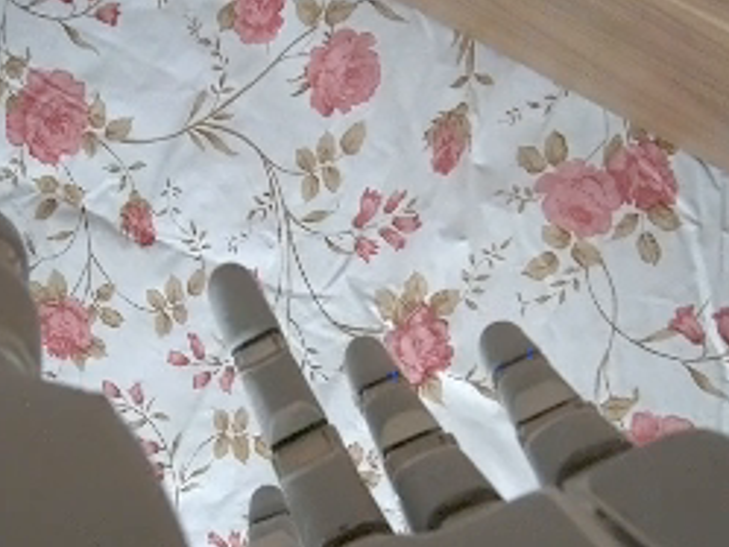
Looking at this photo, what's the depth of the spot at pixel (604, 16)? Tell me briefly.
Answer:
Somewhere near 17in.
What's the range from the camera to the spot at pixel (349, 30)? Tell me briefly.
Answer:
Approximately 22in.
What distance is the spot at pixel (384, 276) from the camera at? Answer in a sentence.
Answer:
I'd say 22in.
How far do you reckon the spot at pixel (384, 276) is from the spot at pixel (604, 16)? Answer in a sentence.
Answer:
It's about 9in.
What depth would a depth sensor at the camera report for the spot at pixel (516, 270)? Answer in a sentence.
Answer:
I'd say 21in.
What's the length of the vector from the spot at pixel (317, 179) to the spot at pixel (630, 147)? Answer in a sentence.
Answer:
It comes to 9in.
